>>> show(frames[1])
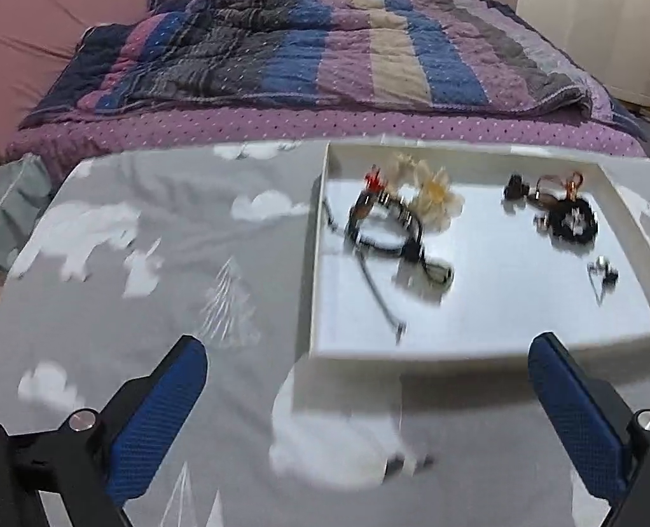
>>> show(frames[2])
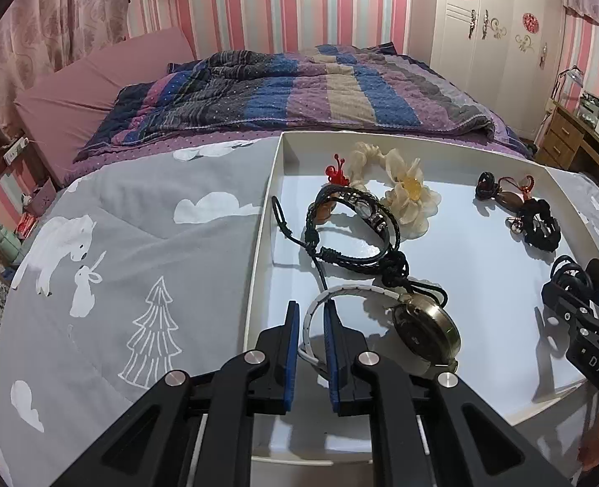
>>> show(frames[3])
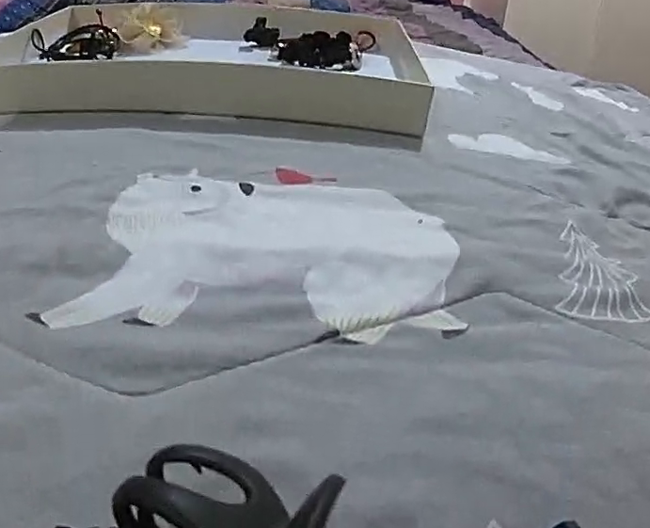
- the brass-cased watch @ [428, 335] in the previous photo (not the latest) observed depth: 10.2 cm.
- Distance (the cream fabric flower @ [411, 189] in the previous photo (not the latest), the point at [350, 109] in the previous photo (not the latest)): 78.7 cm.
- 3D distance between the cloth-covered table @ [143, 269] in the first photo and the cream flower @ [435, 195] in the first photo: 27.9 cm.
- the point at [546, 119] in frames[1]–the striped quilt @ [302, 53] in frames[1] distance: 80.7 cm.
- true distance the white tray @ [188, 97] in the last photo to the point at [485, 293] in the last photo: 21.8 cm.
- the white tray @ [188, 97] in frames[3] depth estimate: 33.7 cm.
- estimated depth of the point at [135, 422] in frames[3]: 14.8 cm.
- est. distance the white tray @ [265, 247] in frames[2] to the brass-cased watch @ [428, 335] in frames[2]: 10.6 cm.
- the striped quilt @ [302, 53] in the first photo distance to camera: 116.8 cm.
